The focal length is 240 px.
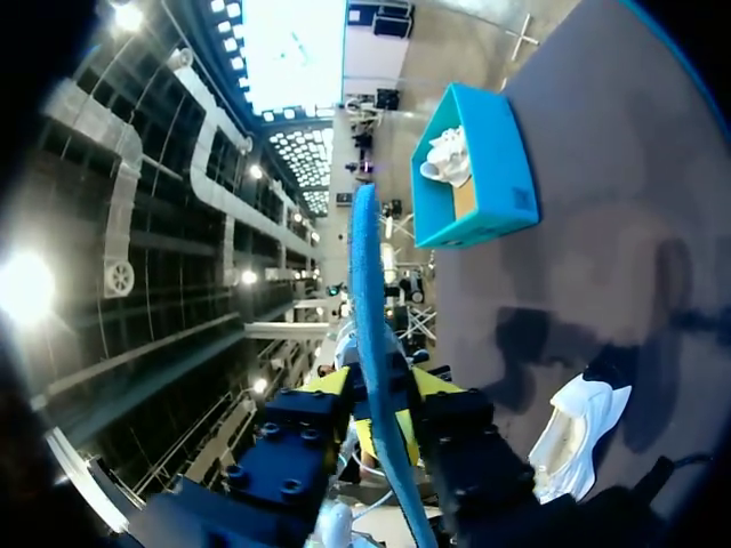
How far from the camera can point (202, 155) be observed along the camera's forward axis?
11.879ft

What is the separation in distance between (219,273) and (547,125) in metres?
6.470

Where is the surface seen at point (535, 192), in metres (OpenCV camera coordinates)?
(0.287, -0.165, 0.362)

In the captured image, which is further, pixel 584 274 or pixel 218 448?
pixel 218 448

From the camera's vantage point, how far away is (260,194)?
6.579 metres

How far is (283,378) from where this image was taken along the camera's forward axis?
6822 millimetres

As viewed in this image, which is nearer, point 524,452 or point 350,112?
point 524,452

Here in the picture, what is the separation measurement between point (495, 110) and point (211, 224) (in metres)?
6.247

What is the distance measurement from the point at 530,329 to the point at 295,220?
7.576 meters

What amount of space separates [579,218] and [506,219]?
0.438 feet

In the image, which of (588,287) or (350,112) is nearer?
(588,287)

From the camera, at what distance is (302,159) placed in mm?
6613

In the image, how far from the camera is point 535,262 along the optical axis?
1.264ft

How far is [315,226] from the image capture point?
7.163 m

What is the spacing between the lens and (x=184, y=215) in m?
3.675

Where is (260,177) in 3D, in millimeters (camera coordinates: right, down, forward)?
(-3716, -3185, 6273)

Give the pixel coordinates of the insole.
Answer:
(369,285)

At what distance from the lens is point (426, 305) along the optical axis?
3.488 metres
